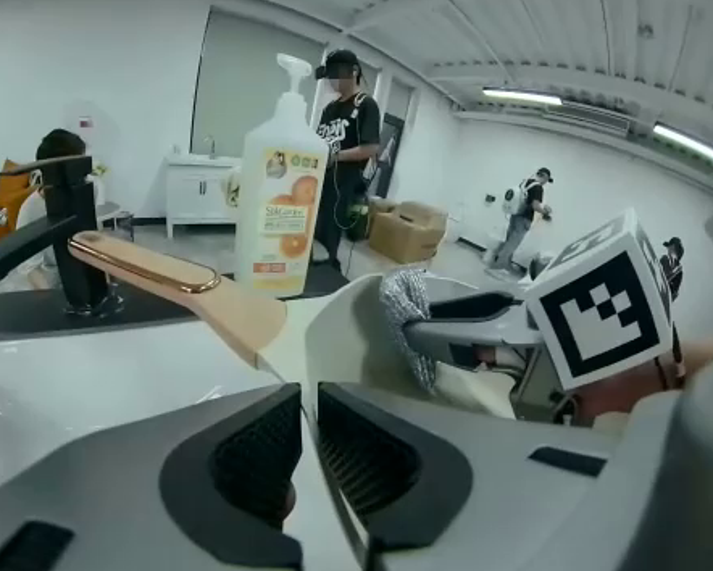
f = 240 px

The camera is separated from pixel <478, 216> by 441 cm.
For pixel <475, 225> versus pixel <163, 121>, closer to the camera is pixel <163, 121>.
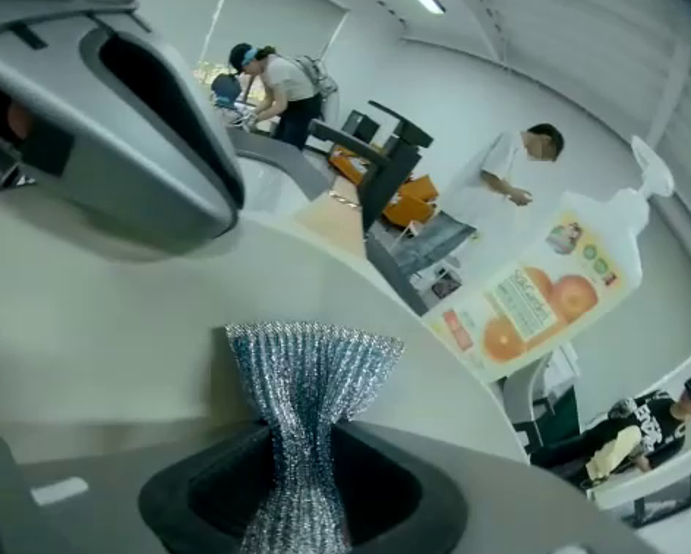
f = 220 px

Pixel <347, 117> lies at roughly 348 cm from the camera.
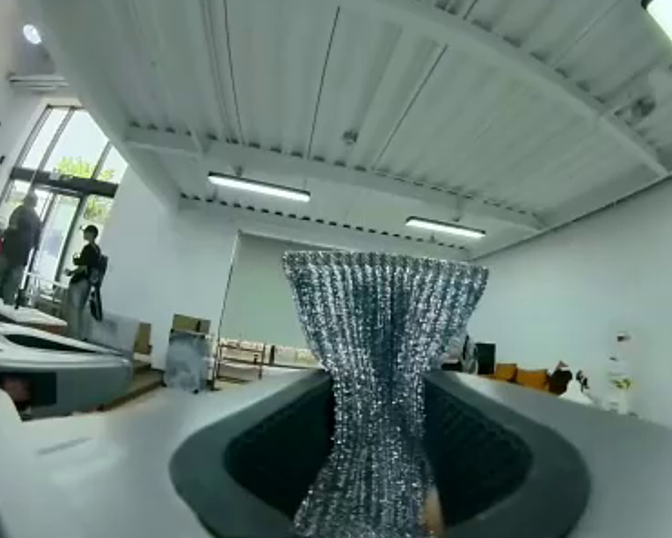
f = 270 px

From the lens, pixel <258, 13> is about 124 cm away.
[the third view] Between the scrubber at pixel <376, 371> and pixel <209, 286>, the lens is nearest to the scrubber at pixel <376, 371>.
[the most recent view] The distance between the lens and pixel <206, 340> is 377 cm.
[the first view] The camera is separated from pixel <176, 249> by 177 cm.
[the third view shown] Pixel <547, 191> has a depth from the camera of 255 cm.
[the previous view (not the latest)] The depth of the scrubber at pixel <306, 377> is 9 cm.
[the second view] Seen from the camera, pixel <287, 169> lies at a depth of 47 cm.
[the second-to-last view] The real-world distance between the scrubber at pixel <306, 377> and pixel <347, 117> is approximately 437 cm.
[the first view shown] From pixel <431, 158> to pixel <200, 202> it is 408 cm.
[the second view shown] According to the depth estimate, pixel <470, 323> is 20 cm from the camera.
